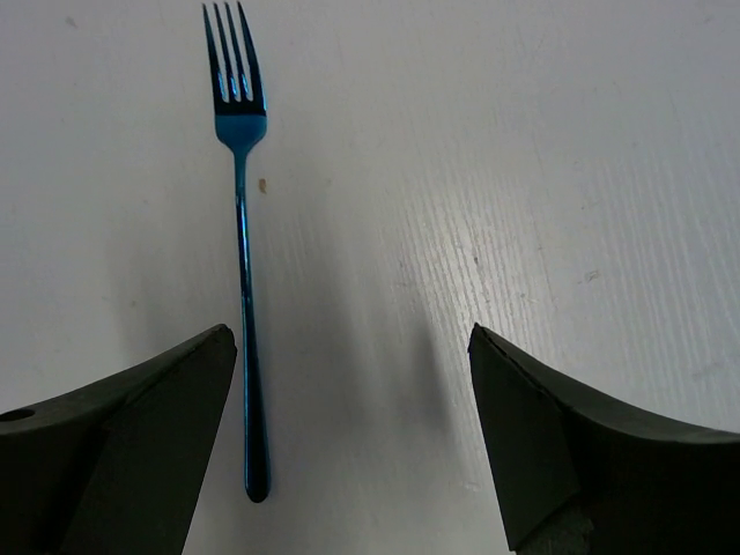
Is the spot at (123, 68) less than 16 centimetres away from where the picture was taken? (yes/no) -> No
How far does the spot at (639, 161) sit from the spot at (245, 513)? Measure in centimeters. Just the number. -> 23.6
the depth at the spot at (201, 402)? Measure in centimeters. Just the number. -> 11.9
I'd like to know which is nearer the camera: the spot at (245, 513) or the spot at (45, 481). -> spot at (45, 481)
